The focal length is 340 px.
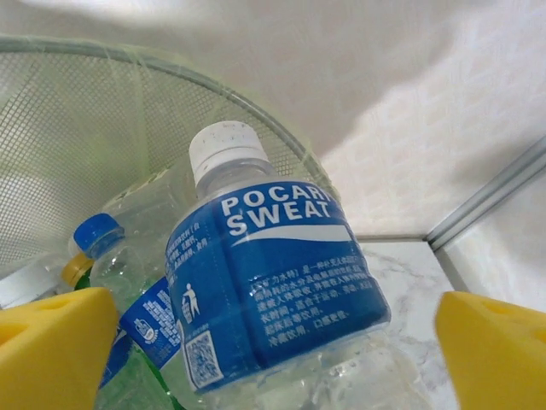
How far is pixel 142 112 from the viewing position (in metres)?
0.256

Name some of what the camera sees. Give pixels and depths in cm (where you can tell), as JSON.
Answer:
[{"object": "blue-capped bottle", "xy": [95, 232], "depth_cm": 22.9}, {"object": "mesh bin", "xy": [68, 154]}]

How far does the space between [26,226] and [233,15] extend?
0.249 metres

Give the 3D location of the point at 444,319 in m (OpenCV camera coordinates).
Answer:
(0.048, 0.033, 0.093)

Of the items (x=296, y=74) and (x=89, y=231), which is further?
(x=296, y=74)

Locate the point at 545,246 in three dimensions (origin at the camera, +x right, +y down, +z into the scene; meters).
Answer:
(0.435, 0.068, 0.526)

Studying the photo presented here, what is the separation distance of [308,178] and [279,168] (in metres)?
0.027

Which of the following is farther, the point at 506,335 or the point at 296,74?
the point at 296,74

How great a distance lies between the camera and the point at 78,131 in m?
0.257

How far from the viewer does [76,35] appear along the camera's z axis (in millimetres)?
238

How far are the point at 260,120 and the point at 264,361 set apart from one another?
0.607ft

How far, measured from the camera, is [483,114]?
0.420 m

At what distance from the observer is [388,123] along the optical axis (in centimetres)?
39.1

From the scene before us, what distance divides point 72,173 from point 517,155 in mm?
611

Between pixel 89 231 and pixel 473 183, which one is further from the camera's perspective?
pixel 473 183

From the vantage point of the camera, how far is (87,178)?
294mm

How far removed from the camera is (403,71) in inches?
13.17

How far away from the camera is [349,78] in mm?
325
